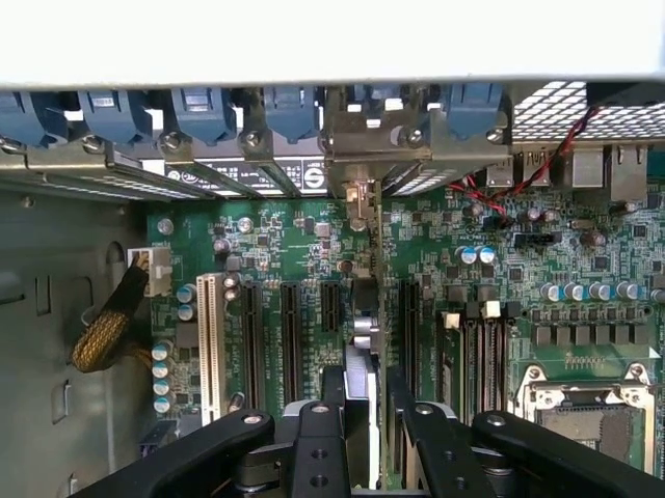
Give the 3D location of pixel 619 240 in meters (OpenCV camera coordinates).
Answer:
(0.152, -0.007, 0.214)

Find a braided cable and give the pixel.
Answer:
(103, 327)

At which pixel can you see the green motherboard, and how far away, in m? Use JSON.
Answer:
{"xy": [488, 260], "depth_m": 0.207}

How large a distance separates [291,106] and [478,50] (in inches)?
1.63

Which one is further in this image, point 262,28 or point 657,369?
point 657,369

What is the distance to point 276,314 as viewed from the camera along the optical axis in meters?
0.215

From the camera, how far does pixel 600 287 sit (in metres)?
0.207

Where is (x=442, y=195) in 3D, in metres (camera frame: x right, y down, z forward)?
(0.057, -0.030, 0.213)

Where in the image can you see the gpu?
(364, 342)

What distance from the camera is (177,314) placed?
214 millimetres

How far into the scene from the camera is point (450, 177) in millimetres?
138

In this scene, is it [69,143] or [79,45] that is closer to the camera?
[79,45]

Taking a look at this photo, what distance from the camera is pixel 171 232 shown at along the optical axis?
21.3 centimetres

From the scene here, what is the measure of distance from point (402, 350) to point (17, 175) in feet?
0.578

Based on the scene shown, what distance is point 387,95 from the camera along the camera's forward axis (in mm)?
98

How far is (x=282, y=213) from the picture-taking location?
0.698ft

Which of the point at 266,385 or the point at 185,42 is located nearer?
the point at 185,42

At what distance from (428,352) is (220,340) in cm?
10.9

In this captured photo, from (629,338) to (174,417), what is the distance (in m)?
0.242

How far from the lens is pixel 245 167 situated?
0.120 m
